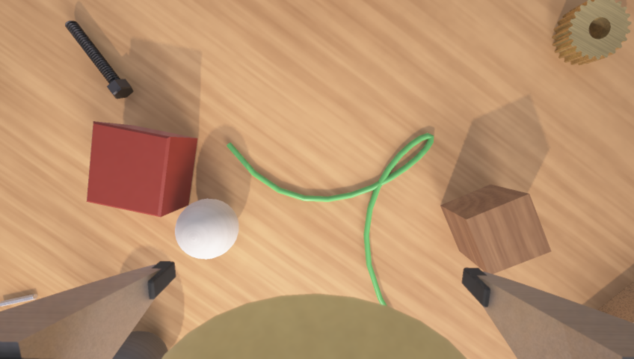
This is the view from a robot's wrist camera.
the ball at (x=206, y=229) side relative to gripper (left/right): Left.
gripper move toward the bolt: Left 15 centimetres, up 10 centimetres, forward 10 centimetres.
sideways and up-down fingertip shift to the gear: Right 18 centimetres, up 12 centimetres.
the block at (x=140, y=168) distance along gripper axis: 6 centimetres.
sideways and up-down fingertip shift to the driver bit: Left 24 centimetres, down 8 centimetres.
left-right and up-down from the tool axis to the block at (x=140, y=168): Left 11 centimetres, up 3 centimetres.
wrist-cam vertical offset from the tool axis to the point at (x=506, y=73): Up 9 centimetres.
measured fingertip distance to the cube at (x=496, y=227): 12 centimetres.
